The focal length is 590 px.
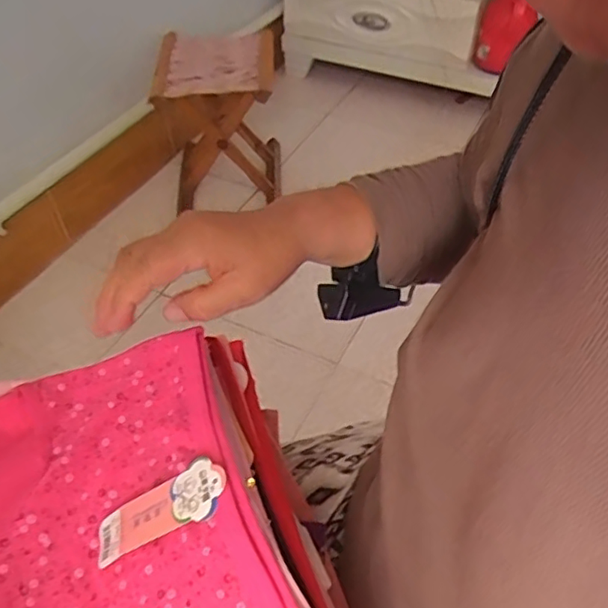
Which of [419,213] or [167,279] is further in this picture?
[419,213]

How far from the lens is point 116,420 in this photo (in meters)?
0.401

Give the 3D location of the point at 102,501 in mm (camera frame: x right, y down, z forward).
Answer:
(-126, 123, 367)

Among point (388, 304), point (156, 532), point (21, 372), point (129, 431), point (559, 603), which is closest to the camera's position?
point (559, 603)

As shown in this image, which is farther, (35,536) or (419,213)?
(419,213)

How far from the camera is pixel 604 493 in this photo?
0.686ft

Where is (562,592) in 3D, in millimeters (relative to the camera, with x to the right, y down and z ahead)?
(101, 113, 230)

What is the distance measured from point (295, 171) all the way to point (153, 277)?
1300 millimetres

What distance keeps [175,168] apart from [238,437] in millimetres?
1301

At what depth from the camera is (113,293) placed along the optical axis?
0.370 m

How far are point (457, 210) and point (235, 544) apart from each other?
28.8 cm

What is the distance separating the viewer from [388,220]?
42.8cm

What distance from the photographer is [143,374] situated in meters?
0.416

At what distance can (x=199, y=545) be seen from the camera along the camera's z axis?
315 millimetres

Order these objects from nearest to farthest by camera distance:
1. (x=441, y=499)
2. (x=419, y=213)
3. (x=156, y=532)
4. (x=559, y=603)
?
1. (x=559, y=603)
2. (x=441, y=499)
3. (x=156, y=532)
4. (x=419, y=213)

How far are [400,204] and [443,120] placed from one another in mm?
1661

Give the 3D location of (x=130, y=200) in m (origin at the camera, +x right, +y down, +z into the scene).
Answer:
(-0.430, -0.258, 1.455)

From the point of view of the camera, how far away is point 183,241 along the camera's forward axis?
1.162 feet

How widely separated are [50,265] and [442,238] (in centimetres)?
104.9

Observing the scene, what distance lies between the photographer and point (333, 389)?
1063mm

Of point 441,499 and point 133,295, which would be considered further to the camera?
point 133,295

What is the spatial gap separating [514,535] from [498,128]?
232 millimetres

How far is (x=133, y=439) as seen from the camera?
39.1 centimetres
